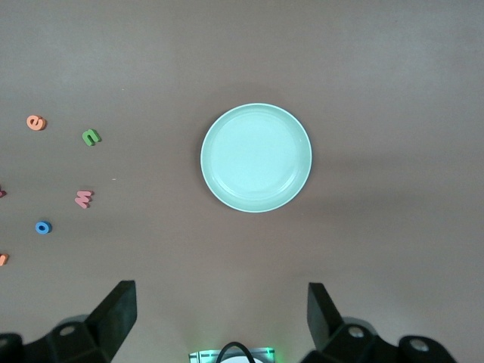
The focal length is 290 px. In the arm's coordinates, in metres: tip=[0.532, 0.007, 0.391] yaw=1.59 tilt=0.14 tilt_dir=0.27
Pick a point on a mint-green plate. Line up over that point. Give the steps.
Mint-green plate: pixel (255, 158)
Going straight down, the gripper lands at: (228, 162)
Error right in the image ≈ 0.051 m
Error up in the image ≈ 0.007 m
Image right, in the arm's axes = (cos(yaw), sin(yaw)) = (cos(1.59), sin(1.59)) = (-0.019, 1.000)
Image up, in the arm's axes = (-sin(yaw), cos(yaw)) = (-1.000, -0.019)
Move = error right × image right + error up × image up = 0.051 × (-0.019, 1.000) + 0.007 × (-1.000, -0.019) = (-0.008, 0.051) m
New position = tip + move = (0.532, 0.007) + (-0.008, 0.051) = (0.524, 0.058) m
Length of the move = √((-0.008)² + 0.051²) = 0.052 m
Lined up already (within 0.02 m)? 0.052 ≥ 0.02, so no
